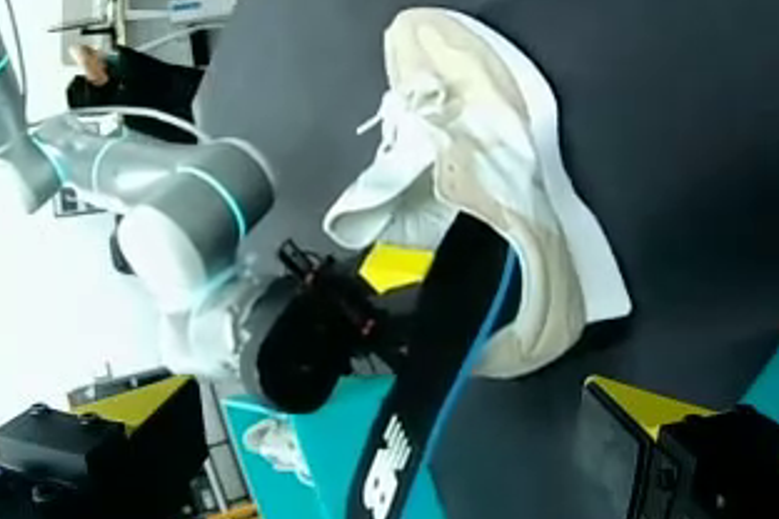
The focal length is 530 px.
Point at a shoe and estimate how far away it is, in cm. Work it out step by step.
Pixel: (465, 118)
Opposite edges: (383, 104), (614, 318)
Span in the image = √((614 - 383)² + (318 - 104)²) = 315 px
Real span ≈ 21.1 cm
Distance from the camera = focal length × real span / span in the image = 530 × 21.1 / 315 = 35.5 cm
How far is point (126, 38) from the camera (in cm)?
297.1
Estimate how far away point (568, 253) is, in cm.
32.3
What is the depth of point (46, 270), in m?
2.676
